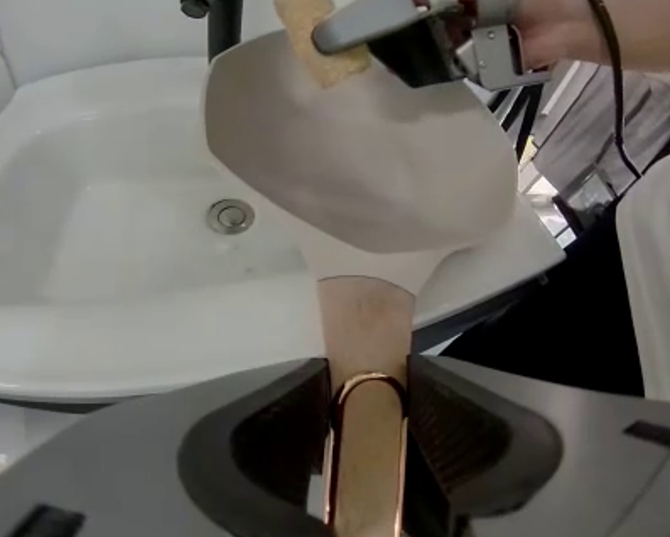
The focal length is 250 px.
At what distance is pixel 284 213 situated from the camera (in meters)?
0.140

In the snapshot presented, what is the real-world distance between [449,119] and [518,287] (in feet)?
0.704

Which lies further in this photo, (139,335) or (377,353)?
(139,335)

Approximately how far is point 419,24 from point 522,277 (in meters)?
0.254

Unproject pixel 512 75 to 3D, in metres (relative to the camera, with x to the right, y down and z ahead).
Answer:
(0.133, -0.144, 0.130)

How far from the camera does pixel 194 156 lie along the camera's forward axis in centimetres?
30.3

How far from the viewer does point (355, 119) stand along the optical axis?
0.283 m

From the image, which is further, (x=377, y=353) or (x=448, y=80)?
(x=448, y=80)

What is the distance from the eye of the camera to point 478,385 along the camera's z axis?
0.076 m

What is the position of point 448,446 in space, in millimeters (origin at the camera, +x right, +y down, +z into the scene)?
(39, 67, 80)

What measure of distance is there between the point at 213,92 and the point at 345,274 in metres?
0.174

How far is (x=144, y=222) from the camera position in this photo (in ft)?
0.944

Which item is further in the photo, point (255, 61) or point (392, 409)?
point (255, 61)

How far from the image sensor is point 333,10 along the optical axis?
13.3 centimetres

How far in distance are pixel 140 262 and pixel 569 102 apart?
0.900 meters

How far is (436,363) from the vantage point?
0.104 m

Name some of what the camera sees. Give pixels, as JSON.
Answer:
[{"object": "pan handle", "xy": [370, 507]}]

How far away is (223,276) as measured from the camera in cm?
28.6
